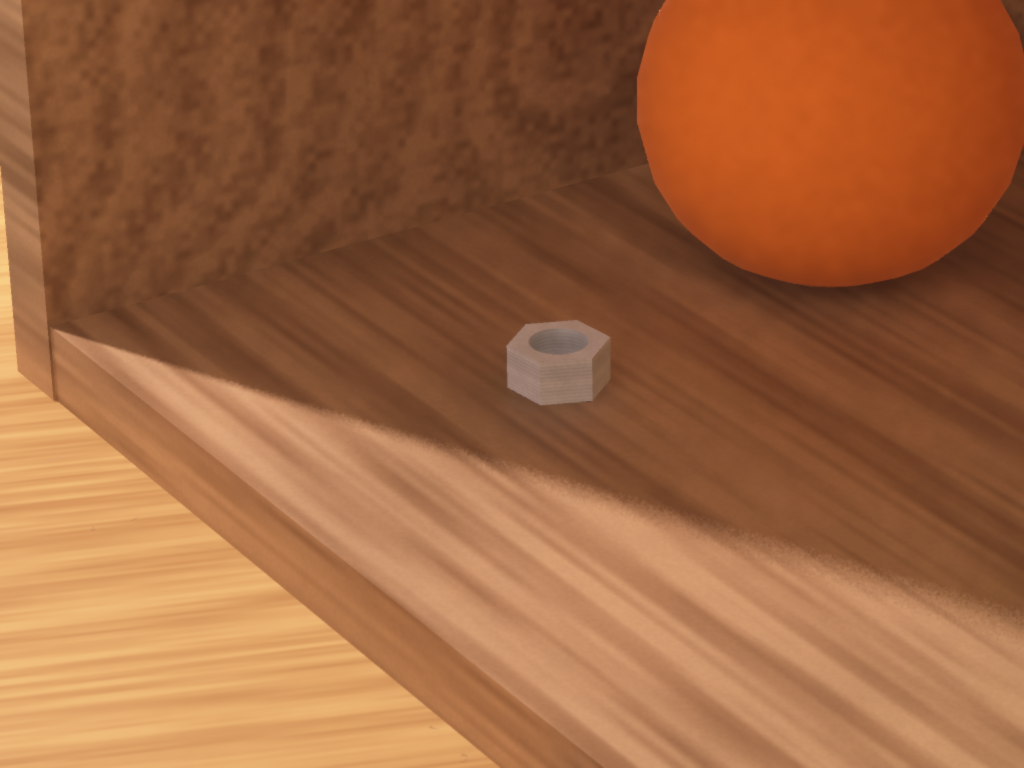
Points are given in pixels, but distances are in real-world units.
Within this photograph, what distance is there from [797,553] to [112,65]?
161mm

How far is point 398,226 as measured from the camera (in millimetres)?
722

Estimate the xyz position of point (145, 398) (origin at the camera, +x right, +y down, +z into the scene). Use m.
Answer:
(-0.065, 0.003, 0.659)

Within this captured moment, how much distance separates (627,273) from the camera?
70.3cm

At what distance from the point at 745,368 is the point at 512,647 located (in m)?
0.105

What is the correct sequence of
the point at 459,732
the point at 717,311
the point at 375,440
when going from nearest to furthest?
1. the point at 459,732
2. the point at 375,440
3. the point at 717,311

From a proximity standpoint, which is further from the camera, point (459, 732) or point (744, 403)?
point (744, 403)

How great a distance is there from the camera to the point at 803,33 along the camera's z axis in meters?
0.657

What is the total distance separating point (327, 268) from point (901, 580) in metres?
0.157

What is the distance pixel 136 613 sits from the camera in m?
0.621

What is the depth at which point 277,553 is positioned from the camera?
62.7 centimetres

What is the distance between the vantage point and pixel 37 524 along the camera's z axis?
2.132ft

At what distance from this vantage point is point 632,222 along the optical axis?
28.51 inches

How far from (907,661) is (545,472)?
8.5cm

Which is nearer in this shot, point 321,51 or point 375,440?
point 375,440

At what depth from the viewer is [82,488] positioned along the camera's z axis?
662mm

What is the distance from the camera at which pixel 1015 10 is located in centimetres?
79.0

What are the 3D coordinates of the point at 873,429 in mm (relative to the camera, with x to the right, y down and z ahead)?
(62, 8, 643)

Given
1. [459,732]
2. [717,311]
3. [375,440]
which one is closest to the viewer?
[459,732]

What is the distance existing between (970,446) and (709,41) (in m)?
0.088

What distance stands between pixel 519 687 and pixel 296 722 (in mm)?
42

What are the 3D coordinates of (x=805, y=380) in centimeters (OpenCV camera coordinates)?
(5.2, -0.1, 66.1)
